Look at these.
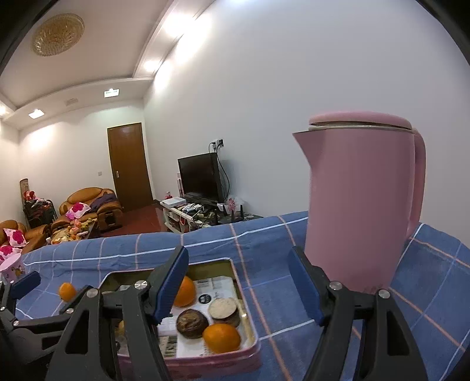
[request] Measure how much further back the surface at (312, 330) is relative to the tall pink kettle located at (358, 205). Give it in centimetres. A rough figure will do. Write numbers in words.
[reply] two centimetres
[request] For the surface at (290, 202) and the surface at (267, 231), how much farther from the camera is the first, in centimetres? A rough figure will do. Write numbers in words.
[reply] ninety centimetres
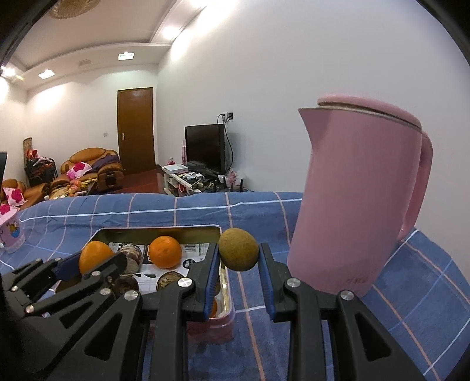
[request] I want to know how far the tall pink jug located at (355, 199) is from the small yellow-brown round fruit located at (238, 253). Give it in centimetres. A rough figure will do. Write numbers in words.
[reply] ten centimetres
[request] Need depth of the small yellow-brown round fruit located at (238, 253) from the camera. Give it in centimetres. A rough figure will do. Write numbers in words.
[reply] eleven centimetres
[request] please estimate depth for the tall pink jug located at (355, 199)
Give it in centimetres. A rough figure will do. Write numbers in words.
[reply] thirteen centimetres
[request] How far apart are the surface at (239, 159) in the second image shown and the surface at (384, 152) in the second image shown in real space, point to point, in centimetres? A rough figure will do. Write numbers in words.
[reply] one hundred fifty-one centimetres
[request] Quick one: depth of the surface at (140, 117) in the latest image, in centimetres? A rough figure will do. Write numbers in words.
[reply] three hundred fifty-three centimetres
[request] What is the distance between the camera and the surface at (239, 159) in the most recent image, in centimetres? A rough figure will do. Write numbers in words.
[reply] one hundred fifty-seven centimetres
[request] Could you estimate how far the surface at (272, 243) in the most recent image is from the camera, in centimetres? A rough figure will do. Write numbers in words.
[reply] twenty-eight centimetres
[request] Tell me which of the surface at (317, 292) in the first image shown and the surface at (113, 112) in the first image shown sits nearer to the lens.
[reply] the surface at (317, 292) in the first image shown
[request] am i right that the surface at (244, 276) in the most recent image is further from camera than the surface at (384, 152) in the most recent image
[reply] yep
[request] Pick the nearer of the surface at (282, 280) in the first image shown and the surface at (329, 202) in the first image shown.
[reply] the surface at (329, 202) in the first image shown
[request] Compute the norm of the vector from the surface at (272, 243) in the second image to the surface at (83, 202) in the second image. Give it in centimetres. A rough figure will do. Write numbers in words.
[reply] thirty-nine centimetres
